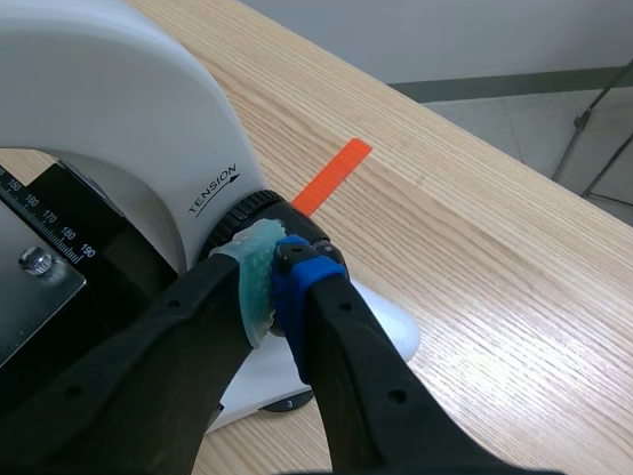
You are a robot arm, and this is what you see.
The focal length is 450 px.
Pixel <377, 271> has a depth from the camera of 351 mm.
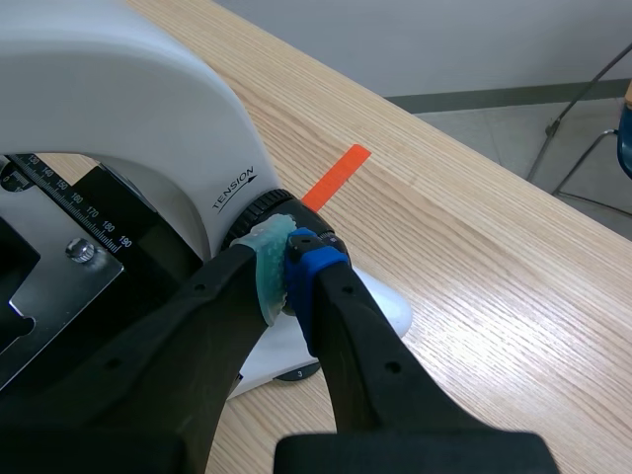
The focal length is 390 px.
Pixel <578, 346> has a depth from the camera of 315 mm.
